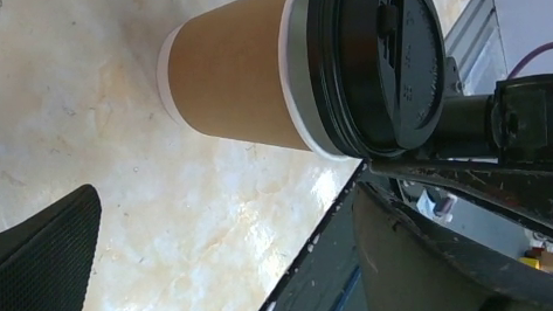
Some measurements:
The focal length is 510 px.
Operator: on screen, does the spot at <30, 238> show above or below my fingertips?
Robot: Below.
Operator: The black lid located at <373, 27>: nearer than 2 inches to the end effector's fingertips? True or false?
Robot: False.
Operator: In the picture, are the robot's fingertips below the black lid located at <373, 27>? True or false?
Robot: True.
